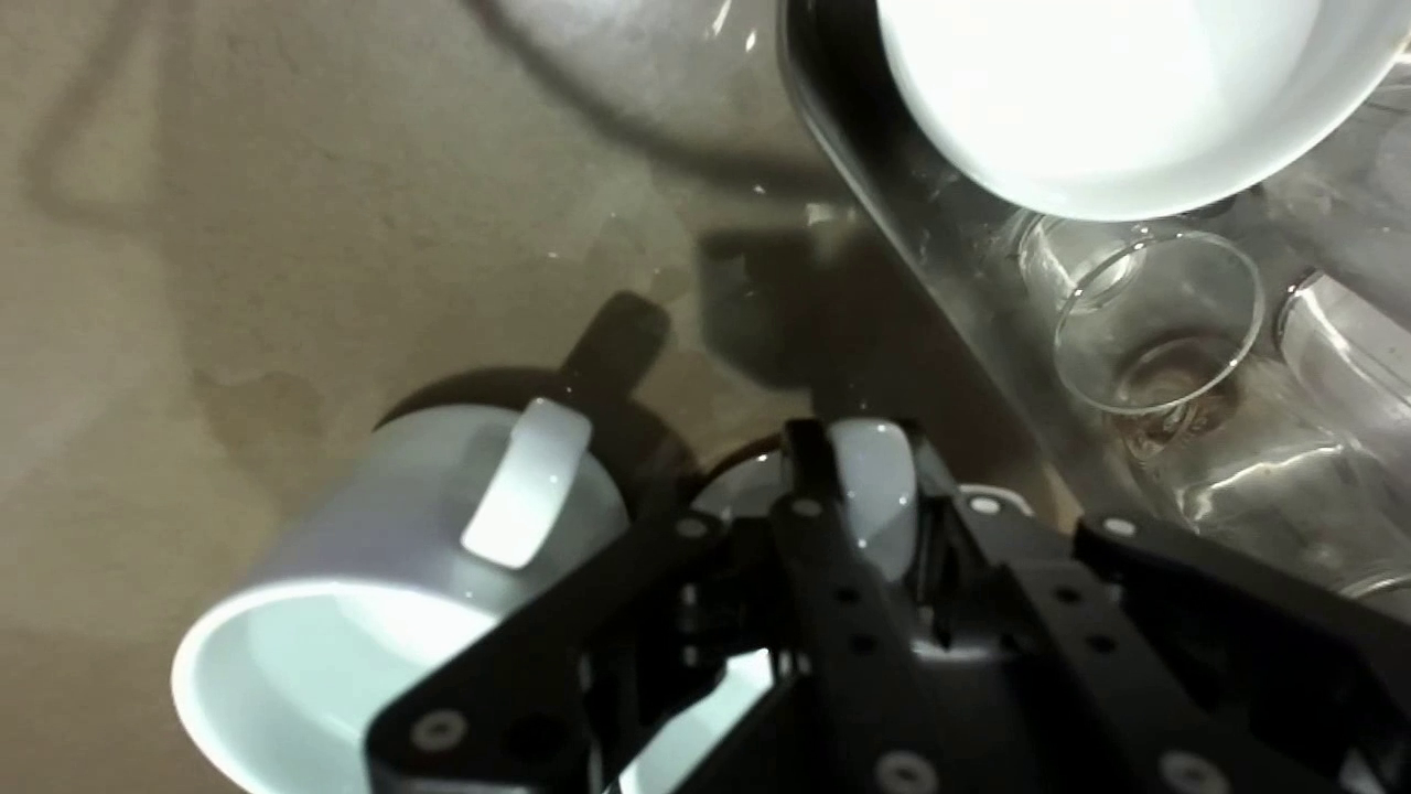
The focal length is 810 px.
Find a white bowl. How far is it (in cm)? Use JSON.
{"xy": [1115, 108], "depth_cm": 27.5}
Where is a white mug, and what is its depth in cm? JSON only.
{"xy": [423, 553], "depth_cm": 15.6}
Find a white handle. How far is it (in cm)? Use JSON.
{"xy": [526, 492], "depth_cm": 15.8}
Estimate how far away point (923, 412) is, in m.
0.20
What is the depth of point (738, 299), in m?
0.19
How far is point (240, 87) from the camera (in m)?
0.17
